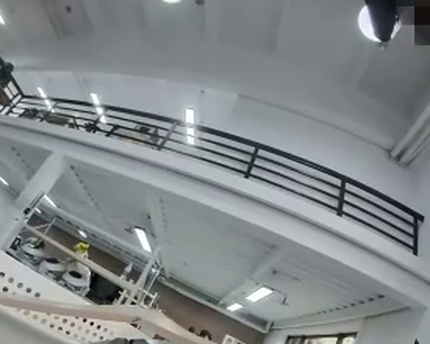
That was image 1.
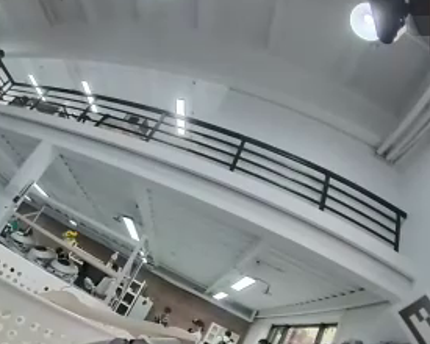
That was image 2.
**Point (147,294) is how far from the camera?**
5.75 metres

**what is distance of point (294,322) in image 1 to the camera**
5.58 metres

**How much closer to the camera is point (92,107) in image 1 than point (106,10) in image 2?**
0.75 metres

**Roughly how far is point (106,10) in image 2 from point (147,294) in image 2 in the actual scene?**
7.44 metres

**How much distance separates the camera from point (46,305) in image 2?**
0.15 metres

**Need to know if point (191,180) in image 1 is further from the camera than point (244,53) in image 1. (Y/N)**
N

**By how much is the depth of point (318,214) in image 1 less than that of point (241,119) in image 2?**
1.91 metres

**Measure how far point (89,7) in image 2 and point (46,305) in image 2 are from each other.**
6.85 metres

